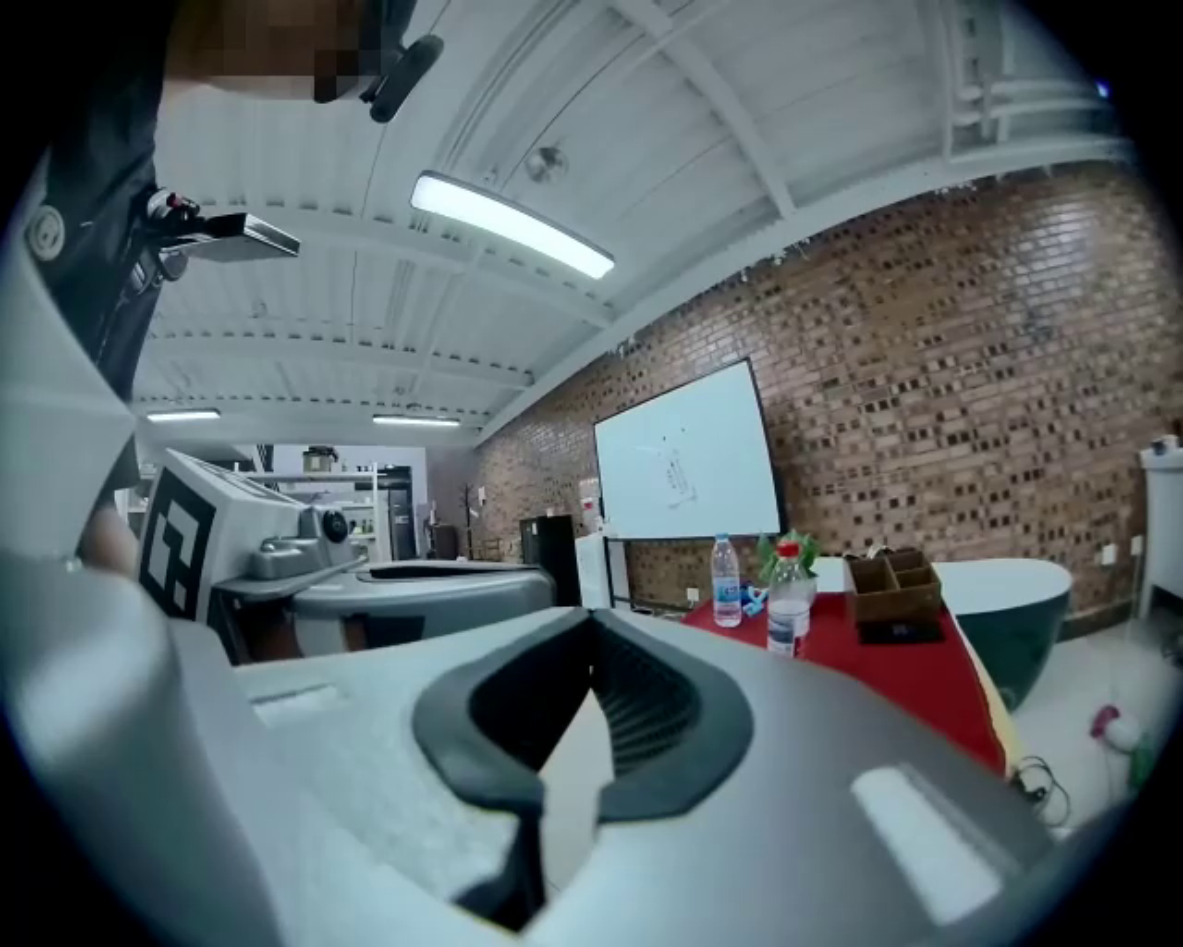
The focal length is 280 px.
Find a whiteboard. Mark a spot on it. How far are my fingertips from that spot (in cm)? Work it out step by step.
Where the fingertips would meet: pixel (575, 601), depth ≈ 10.7 cm
Whiteboard: pixel (684, 459), depth ≈ 160.1 cm
Ahead = object depth - fingertip depth = 160.1 - 10.7 = 149.4 cm
Right of the fingertips ≈ 55.0 cm
Down from the fingertips ≈ -11.8 cm
Distance = √(ahead² + right² + down²) = √(149.4² + 55.0² + (-11.8)²) = 159.6 cm
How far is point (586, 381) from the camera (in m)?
2.755
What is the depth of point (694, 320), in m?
1.866
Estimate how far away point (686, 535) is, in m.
1.586
